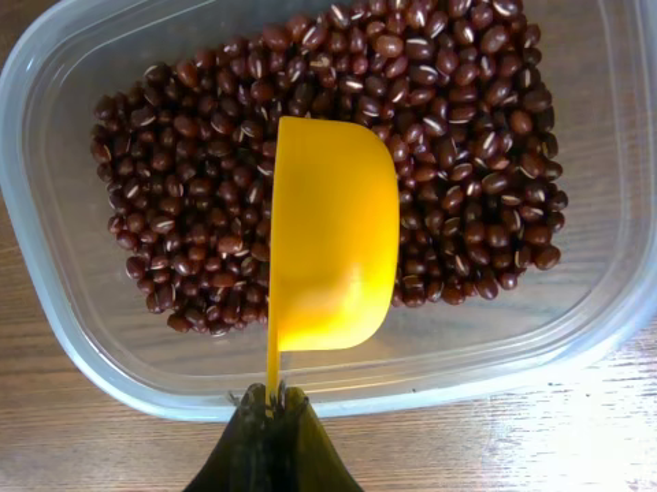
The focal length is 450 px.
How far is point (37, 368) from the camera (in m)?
0.228
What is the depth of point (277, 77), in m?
0.132
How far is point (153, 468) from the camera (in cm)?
22.8
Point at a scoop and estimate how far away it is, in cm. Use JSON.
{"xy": [334, 238], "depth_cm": 10.2}
